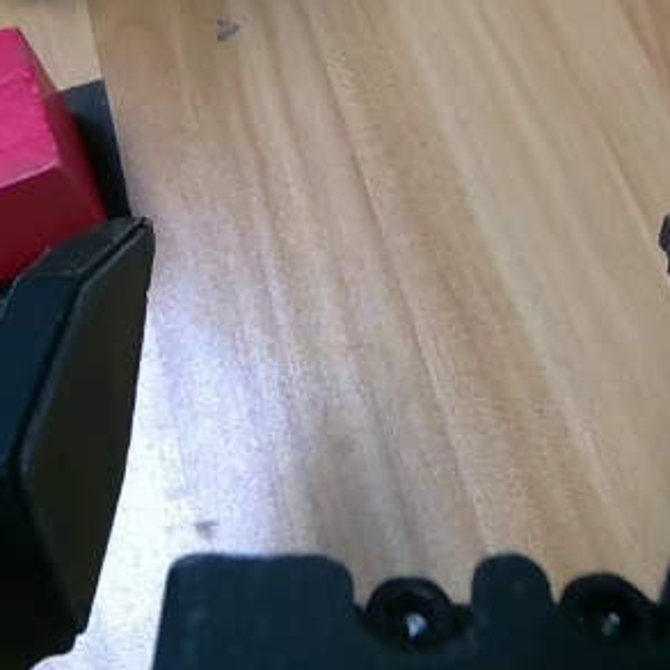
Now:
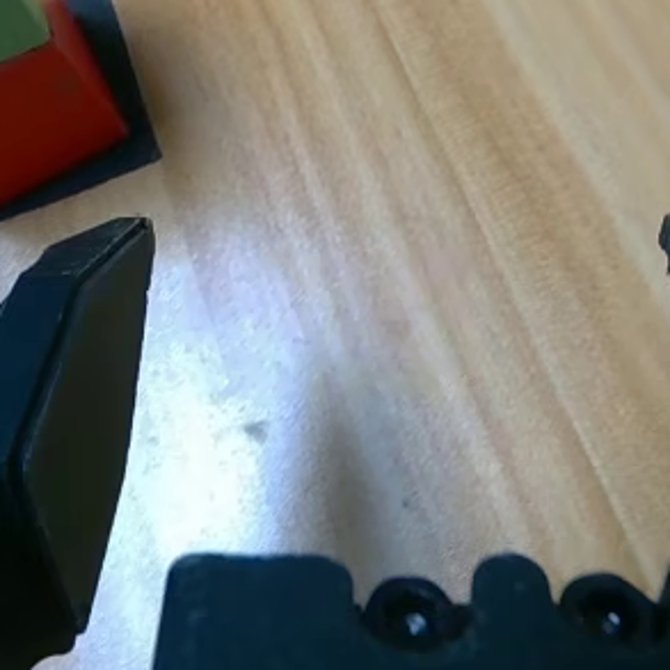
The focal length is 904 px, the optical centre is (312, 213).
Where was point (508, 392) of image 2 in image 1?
[434, 516]
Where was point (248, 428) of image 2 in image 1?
[197, 527]
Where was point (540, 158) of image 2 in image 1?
[484, 302]
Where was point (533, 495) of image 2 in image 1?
hidden
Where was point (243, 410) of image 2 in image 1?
[195, 509]
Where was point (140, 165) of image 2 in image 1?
hidden
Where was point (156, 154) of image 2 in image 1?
hidden
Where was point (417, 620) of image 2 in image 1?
on the gripper
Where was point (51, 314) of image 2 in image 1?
on the gripper
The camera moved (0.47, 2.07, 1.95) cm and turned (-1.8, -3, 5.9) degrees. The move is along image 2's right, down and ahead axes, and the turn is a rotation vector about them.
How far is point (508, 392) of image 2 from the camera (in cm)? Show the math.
Match in image 1: (434, 516)
Lens distortion: small
With the camera's turn undone = (434, 516) rotated by (1.8, 3, -5.9) degrees = (510, 471)
Shift in y = 471 - 392 = 79 px
Pixels from centre = 471 - 213 = 258 px
Depth = (focal length * move down - pixels from centre * move ahead) / shift = (904 * 2.07 - 258 * 1.95) / 79 = (1871.28 - 503.1) / 79 = 1368.18 / 79 = 17.3 cm
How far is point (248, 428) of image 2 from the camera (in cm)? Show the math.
Match in image 1: (197, 527)
Lens distortion: small
With the camera's turn undone = (197, 527) rotated by (1.8, 3, -5.9) degrees = (277, 502)
Shift in y = 502 - 428 = 74 px
Pixels from centre = 502 - 213 = 289 px
Depth = (focal length * move down - pixels from centre * move ahead) / shift = (904 * 2.07 - 289 * 1.95) / 74 = (1871.28 - 563.55) / 74 = 1307.73 / 74 = 17.7 cm
